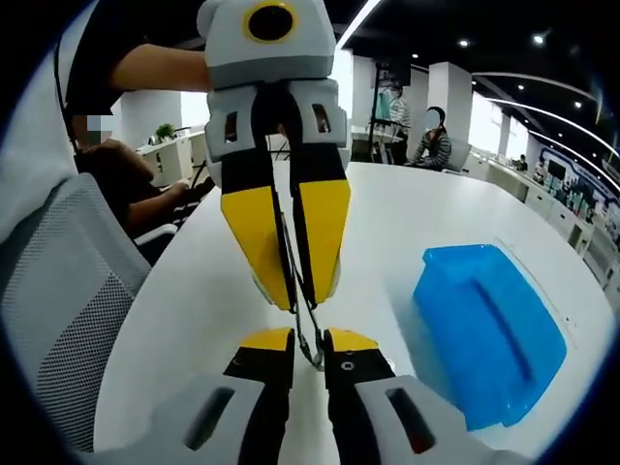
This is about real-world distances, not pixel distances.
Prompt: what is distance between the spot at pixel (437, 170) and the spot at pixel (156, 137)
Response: 420 centimetres.

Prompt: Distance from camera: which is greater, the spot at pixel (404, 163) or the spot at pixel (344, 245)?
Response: The spot at pixel (404, 163).

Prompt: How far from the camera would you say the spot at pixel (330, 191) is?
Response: 8 centimetres.

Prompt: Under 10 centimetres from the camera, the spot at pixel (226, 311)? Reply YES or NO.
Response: NO.

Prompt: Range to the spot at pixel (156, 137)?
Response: 249 centimetres.

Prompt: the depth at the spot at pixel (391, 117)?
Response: 149 centimetres.

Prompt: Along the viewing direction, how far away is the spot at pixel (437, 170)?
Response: 171 centimetres.

